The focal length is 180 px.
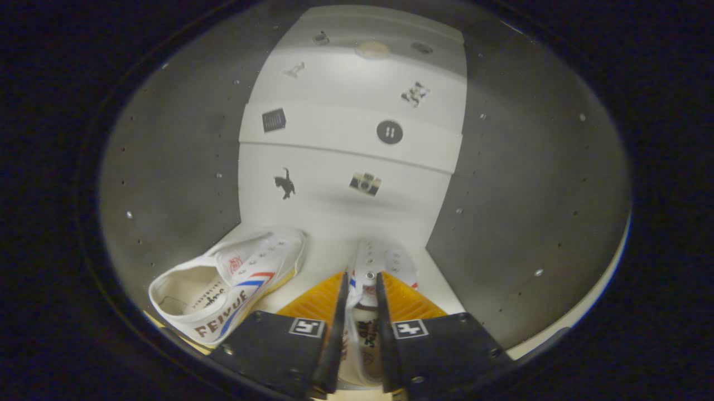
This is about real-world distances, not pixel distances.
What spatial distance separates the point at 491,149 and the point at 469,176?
0.185 feet

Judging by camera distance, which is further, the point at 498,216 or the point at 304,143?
the point at 304,143

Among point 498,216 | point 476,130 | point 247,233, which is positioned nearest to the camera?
point 498,216

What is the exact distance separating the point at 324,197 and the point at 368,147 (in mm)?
106

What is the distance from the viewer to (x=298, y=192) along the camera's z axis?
26.8cm

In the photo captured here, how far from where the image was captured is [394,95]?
0.706 feet

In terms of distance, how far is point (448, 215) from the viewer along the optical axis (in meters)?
0.258

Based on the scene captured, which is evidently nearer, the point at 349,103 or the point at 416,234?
the point at 349,103

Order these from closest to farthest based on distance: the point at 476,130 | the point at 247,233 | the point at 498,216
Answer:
1. the point at 498,216
2. the point at 476,130
3. the point at 247,233

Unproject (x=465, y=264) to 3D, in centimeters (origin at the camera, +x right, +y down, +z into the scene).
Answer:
(12.9, 8.2, 19.4)

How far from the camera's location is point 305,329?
6.1 centimetres

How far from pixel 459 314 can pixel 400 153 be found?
238 mm

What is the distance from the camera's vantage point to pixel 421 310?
8.6 centimetres

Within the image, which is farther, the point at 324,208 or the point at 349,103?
the point at 324,208

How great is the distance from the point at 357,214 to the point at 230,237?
0.217 m

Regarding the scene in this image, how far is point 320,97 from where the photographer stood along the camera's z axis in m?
0.211

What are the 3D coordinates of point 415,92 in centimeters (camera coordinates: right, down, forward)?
(7.8, -19.8, 21.3)

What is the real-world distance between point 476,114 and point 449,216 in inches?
7.35

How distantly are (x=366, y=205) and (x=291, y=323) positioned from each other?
23.0cm

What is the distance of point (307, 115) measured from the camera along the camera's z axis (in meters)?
0.221

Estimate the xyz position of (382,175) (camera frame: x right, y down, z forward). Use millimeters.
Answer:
(29, -54, 263)

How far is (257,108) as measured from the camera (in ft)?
0.678

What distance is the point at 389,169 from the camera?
0.259 m
